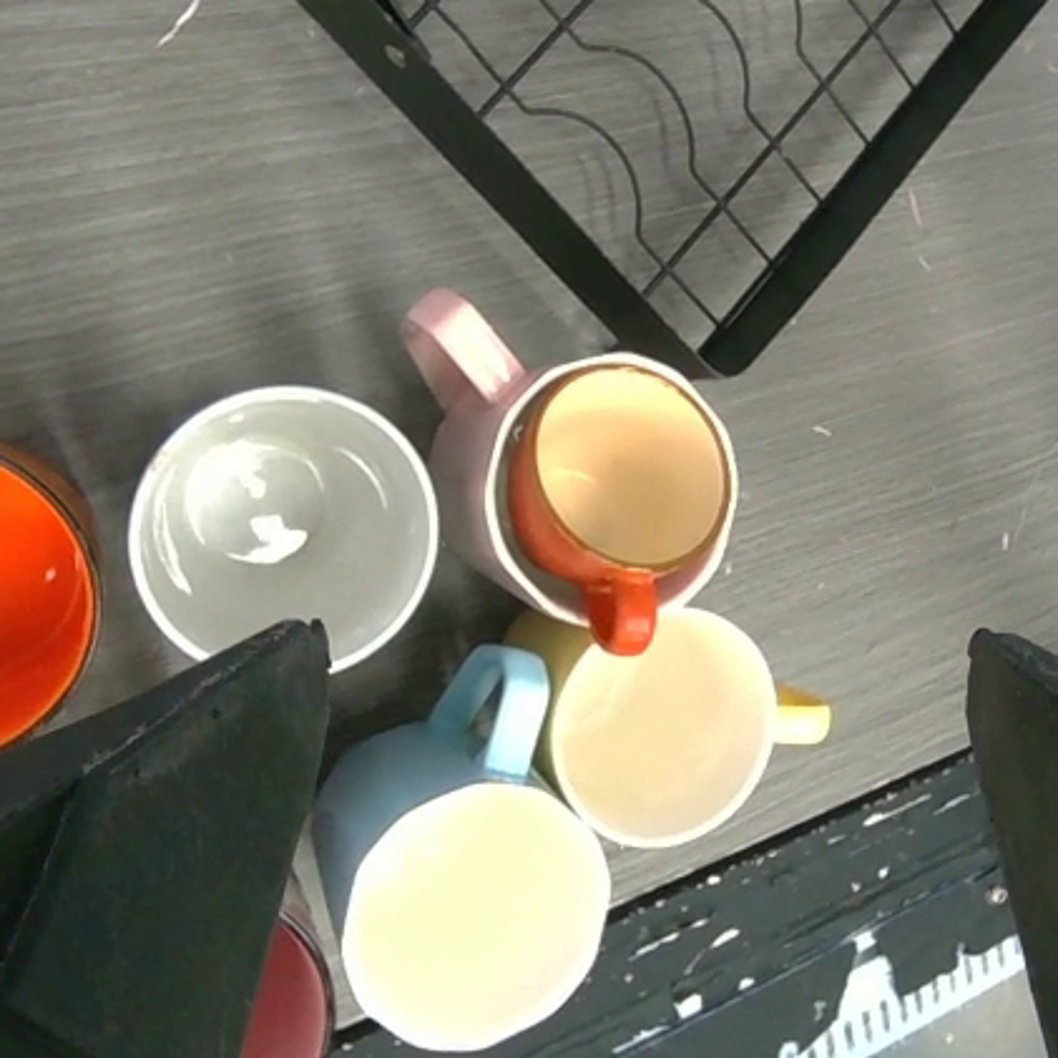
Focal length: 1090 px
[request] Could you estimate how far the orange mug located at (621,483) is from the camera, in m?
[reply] Maybe 0.316m.
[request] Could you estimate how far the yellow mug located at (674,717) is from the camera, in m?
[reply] Maybe 0.362m.
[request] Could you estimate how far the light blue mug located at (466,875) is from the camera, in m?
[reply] Maybe 0.324m.
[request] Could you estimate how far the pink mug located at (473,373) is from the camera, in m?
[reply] Maybe 0.320m.
